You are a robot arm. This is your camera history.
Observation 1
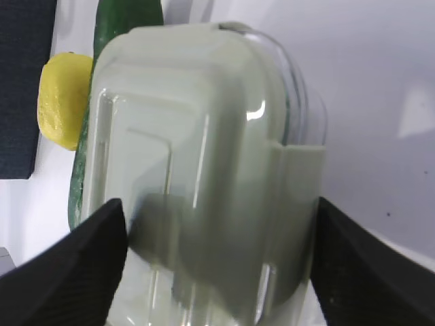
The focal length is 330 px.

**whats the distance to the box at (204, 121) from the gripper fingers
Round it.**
5 cm

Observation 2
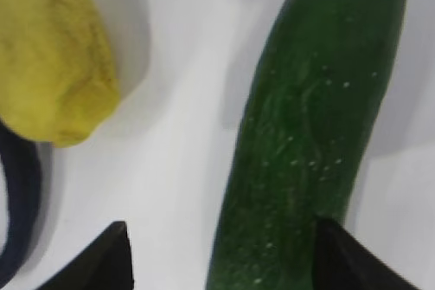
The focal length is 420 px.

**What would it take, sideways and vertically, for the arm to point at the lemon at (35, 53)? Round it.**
Left by 6 cm and up by 4 cm

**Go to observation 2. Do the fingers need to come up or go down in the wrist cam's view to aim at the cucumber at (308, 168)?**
Up

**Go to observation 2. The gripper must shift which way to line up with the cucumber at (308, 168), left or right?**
Right

